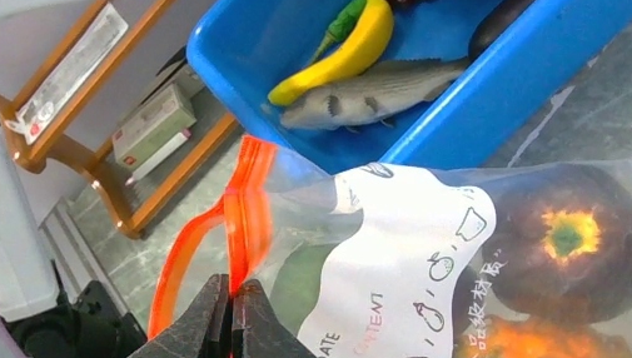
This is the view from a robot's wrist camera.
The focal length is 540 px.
Need depth of point <9, 6> from the camera. (in inches)
Answer:
approx. 12.9 inches
quick q: point <321, 321> farther from cam than point <15, 69>? Return a boolean.
Answer:
false
So is point <295, 271> further from the camera than 3 inches, would you say? Return a boolean.
Answer:
true
is the camera less than 11 inches away from point <46, 95>
Return a boolean.
Answer:
false
Not the pixel distance, the real one: how far is point <46, 95> from point <9, 6>? (in inches)
Answer:
approx. 11.8 inches
Find the depth of point <210, 16>. (in inches)
Answer:
approx. 21.9 inches
i need the depth for point <553, 138>
(in inches)
Answer:
approx. 17.8 inches
Kindly provide the distance between point <295, 271> and point <210, 16>. (in inches)
Answer:
approx. 18.3 inches
